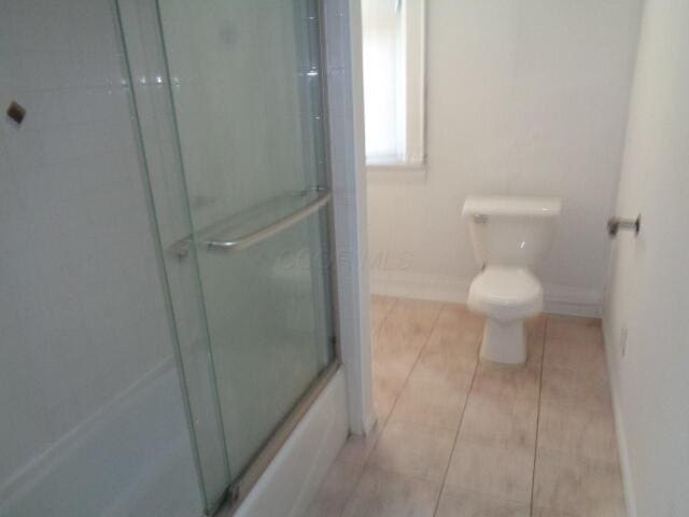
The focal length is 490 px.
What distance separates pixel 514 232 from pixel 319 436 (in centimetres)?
139

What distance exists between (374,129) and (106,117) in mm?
1581

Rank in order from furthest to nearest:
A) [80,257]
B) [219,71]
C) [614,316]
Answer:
[614,316]
[80,257]
[219,71]

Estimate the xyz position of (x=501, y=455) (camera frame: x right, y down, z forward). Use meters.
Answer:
(0.56, 0.71, 1.75)

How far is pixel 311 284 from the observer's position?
1662 millimetres

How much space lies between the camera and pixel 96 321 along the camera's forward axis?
4.90 feet

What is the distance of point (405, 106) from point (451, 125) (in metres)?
0.27

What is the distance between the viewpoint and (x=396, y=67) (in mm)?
2566

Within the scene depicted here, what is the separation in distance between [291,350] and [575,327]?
68.4 inches

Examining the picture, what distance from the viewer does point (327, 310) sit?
68.8 inches

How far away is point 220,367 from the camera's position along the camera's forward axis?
1.23m

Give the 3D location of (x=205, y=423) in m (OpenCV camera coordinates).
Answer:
(-0.33, 0.39, 1.16)

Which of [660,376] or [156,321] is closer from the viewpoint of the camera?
[660,376]

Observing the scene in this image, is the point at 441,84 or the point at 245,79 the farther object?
the point at 441,84

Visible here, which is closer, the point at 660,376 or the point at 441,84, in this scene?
the point at 660,376

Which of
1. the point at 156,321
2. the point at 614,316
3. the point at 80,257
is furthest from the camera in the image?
the point at 614,316

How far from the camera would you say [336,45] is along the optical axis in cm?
144

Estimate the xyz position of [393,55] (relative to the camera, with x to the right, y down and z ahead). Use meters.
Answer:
(0.26, -1.07, 2.56)

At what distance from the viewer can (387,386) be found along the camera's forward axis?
2.19 metres

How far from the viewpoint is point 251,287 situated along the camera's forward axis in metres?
1.37

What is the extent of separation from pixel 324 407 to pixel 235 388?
46 cm

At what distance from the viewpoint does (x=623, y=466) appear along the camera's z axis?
63.6 inches

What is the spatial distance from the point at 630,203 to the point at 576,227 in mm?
572
